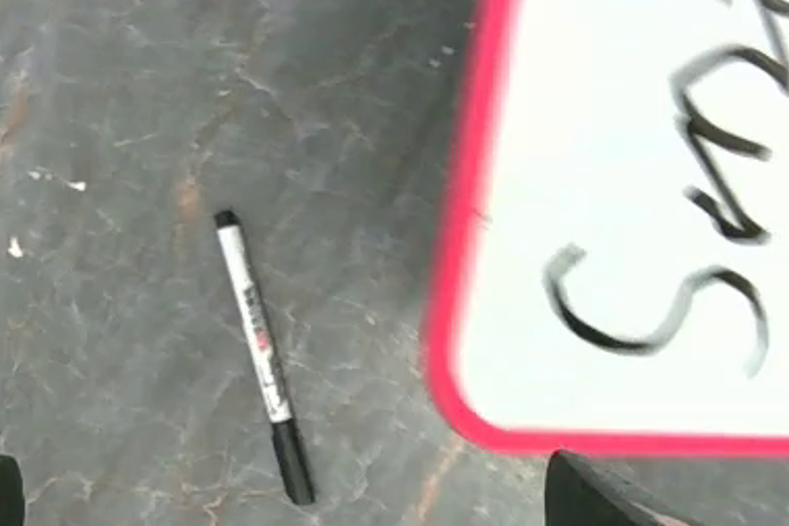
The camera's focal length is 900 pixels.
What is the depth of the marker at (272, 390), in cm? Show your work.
Physical size ≈ 14.1 cm
Edge pixels: (225, 210), (303, 504)
Apparent size = √((303 − 225)² + (504 − 210)²) = 304 px
Depth = focal length × physical size ÷ apparent size = 900 × 14.1 ÷ 304 = 41.7 cm
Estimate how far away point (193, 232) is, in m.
0.424
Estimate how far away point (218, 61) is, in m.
0.409
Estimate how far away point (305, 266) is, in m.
0.412
